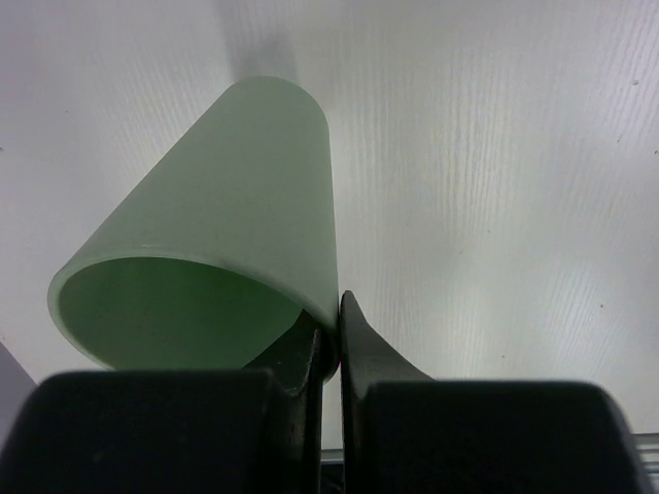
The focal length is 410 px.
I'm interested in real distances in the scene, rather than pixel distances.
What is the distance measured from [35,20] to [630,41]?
0.332 meters

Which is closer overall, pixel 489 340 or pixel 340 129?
pixel 340 129

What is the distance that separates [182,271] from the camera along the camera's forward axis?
0.164 metres

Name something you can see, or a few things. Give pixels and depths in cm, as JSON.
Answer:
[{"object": "cup", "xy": [221, 216], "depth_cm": 10.5}]

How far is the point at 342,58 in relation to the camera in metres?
0.231

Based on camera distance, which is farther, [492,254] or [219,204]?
[492,254]

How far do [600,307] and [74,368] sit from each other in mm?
493

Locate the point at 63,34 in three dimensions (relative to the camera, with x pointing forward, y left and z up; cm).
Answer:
(22.5, 15.4, 12.1)

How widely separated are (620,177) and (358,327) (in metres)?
0.261

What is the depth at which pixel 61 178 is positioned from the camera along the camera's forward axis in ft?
0.907

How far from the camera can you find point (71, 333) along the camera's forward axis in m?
0.119

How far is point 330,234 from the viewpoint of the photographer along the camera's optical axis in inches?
5.41

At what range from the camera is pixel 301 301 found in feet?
0.343

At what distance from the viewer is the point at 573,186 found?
0.277 metres

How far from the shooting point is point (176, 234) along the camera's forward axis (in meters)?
0.097

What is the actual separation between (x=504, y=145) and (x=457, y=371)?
22.7 centimetres

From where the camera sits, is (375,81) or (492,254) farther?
(492,254)

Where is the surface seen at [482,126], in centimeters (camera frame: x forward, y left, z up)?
(25.3, -9.3, 7.7)
